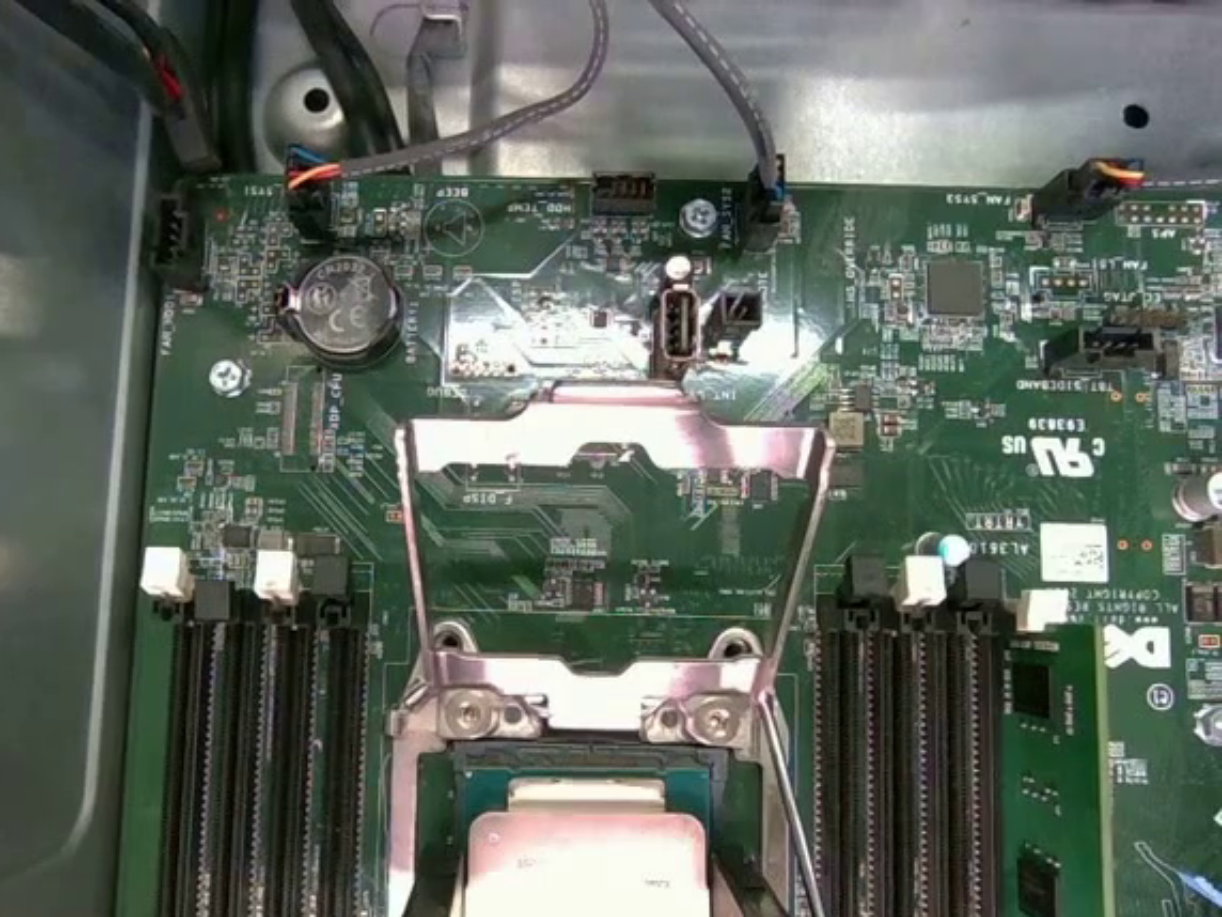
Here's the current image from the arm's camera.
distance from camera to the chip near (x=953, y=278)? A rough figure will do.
Somewhere near 17 cm.
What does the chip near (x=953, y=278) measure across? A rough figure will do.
Best guess: 1 cm.
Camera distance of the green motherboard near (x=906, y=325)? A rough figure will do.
17 cm, roughly.
